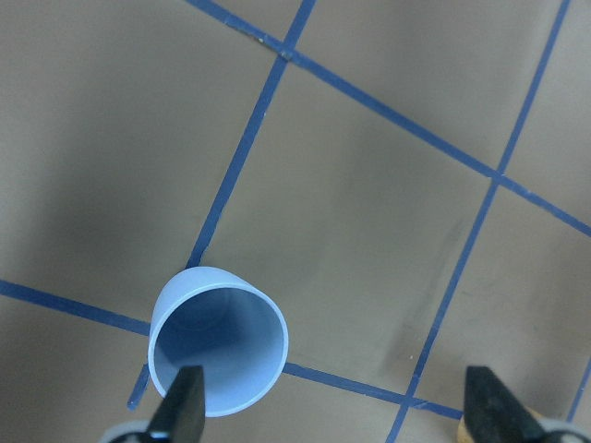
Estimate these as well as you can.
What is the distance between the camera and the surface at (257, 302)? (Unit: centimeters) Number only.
29.5
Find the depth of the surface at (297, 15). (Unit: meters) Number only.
0.337
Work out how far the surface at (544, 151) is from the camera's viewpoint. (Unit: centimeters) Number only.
44.2
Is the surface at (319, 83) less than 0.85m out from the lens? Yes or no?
Yes
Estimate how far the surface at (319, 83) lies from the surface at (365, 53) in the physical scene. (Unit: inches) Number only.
2.0
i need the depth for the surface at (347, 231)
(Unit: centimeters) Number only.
37.5
